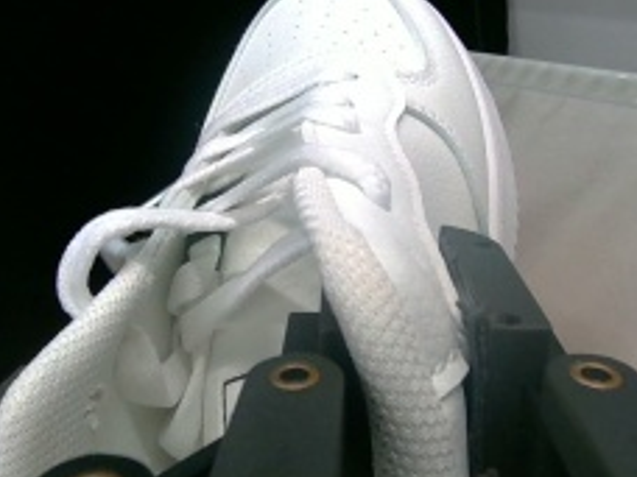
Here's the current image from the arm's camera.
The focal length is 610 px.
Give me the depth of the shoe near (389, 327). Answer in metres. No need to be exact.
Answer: I'd estimate 0.08 metres.
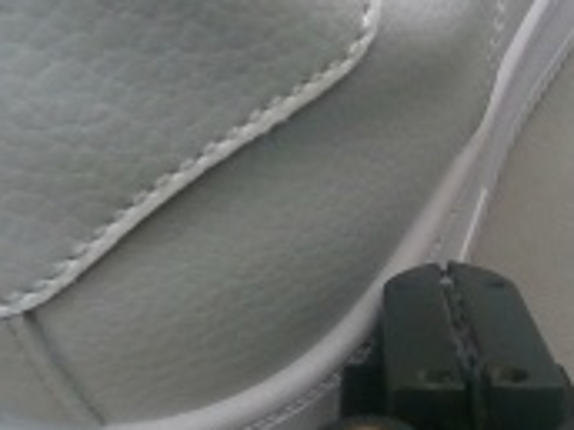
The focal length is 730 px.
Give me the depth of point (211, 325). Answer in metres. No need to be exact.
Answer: I'd estimate 0.08 metres.
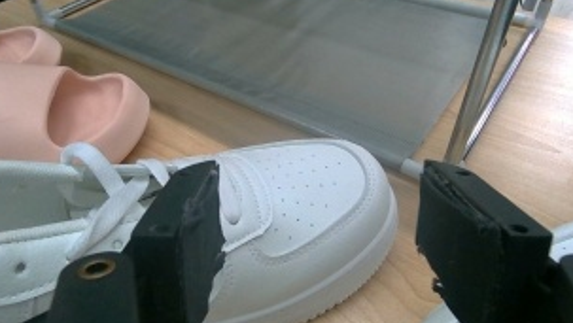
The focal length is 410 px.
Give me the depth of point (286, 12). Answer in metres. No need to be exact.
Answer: I'd estimate 0.46 metres.
